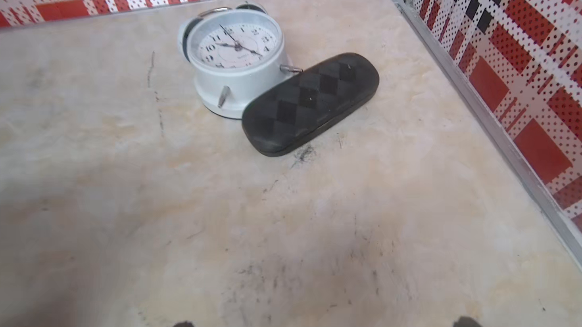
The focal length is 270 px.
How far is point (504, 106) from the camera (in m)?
0.362
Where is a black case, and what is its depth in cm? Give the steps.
Pixel: (319, 96)
Edge pixels: (249, 139), (372, 64)
Span in pixels = √((372 − 249)² + (139 − 64)²) = 144 px
Real span ≈ 16.2 cm
Distance from the camera = focal length × real span / span in pixels = 270 × 16.2 / 144 = 30.4 cm
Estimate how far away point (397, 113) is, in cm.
31.6
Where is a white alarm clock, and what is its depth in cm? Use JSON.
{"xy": [229, 41], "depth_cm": 29.4}
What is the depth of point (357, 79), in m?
0.294
